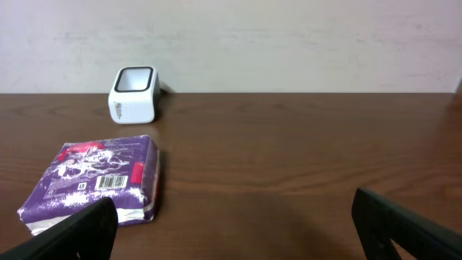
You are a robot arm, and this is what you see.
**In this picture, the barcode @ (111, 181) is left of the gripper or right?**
left

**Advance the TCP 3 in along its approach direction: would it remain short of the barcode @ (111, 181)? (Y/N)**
Y

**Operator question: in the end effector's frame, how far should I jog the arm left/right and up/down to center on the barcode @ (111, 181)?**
left: 5.1 in / down: 3.5 in

